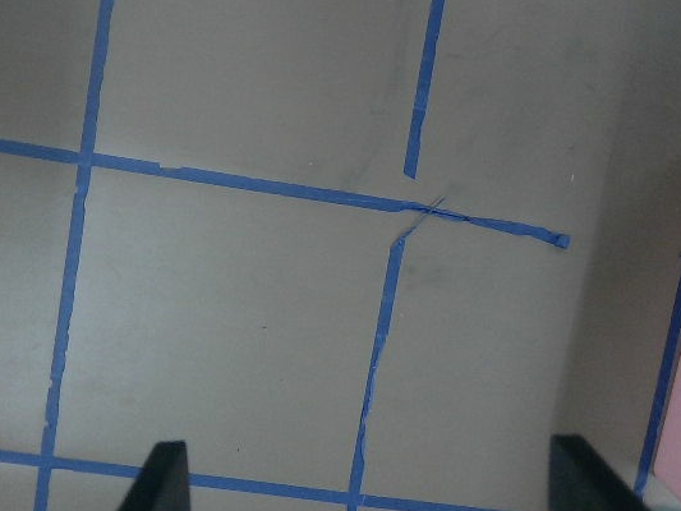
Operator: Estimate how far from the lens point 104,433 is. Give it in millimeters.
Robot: ~458mm.
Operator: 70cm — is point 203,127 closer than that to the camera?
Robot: Yes.
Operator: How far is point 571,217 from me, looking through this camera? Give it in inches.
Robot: ~18.6in.
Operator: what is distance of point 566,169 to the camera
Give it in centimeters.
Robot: ~46.8cm.
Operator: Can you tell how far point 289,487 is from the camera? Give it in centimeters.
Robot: ~47.7cm.
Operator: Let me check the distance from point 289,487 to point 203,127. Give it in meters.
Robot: ~0.290m.
